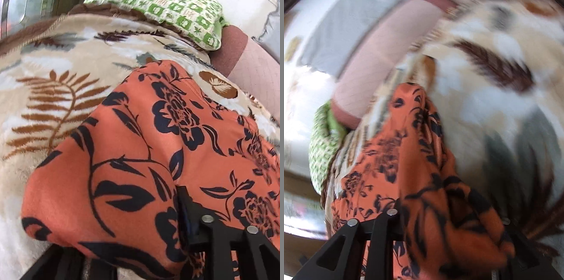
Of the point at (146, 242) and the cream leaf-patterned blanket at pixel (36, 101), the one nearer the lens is the point at (146, 242).
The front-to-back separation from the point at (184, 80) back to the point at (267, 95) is 21 cm.
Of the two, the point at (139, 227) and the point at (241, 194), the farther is the point at (241, 194).
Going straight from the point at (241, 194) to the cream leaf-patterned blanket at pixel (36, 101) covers 26 cm.
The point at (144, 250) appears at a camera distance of 6 cm.
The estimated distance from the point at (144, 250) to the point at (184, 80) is 22 cm.
